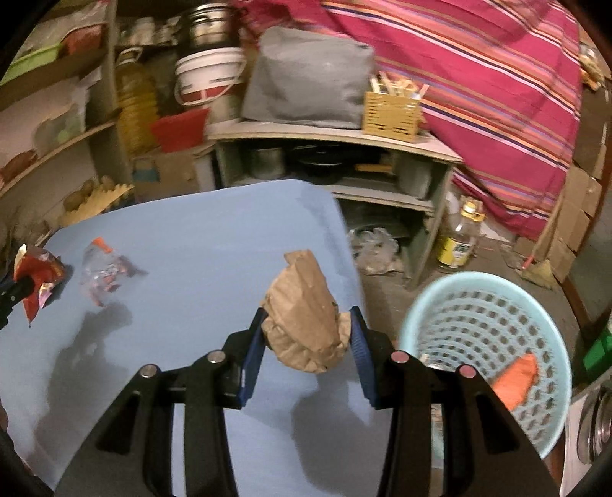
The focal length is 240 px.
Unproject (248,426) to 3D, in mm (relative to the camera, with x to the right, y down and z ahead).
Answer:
(-46, 138, 143)

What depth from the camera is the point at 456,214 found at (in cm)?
87.0

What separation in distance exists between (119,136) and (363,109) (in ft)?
2.754

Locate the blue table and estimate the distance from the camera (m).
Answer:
(199, 229), 0.343 m

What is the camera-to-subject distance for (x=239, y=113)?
0.846 meters

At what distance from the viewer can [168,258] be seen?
0.293m

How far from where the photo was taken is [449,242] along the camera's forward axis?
87.4 centimetres

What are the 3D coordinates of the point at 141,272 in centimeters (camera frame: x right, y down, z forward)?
(-23.2, 3.0, 27.1)

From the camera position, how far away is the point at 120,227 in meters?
0.355

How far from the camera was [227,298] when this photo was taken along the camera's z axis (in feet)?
0.803

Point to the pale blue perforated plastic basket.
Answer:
(478, 329)

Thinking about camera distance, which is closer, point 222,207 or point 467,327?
point 467,327

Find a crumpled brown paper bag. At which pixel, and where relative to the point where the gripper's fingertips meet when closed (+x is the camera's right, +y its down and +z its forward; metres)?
[306, 321], offset (-0.001, -0.006, -0.030)

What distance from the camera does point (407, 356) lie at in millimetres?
74

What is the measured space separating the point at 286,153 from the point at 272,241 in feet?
1.908

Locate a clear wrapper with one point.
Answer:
(103,273)

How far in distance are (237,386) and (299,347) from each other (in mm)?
40

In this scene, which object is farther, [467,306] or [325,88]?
[325,88]

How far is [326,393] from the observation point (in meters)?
0.166

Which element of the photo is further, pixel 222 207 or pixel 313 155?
pixel 313 155

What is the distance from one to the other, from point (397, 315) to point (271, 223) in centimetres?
65.1
